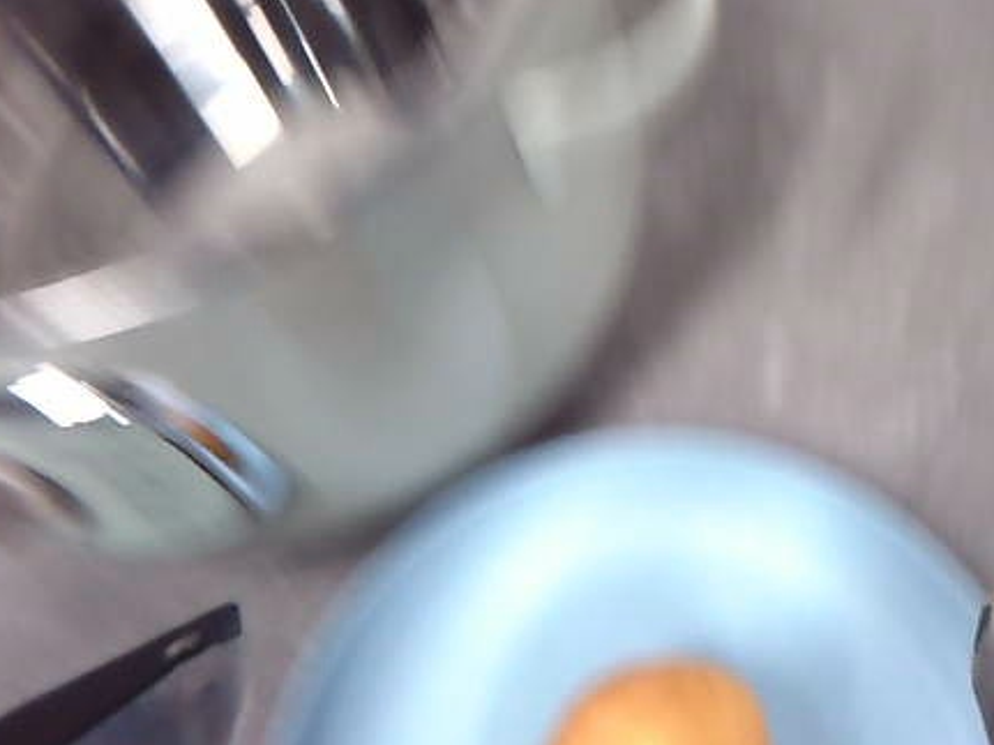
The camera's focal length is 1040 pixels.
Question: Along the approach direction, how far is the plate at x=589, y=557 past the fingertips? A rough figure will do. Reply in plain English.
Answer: The along-axis distance from the fingertips to the plate works out to 16cm.

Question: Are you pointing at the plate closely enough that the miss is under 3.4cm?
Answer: no

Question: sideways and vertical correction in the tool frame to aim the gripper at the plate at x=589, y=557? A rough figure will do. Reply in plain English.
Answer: To line the gripper up with the plate at x=589, y=557 in its own frame, it should move 1cm left and 7cm down.

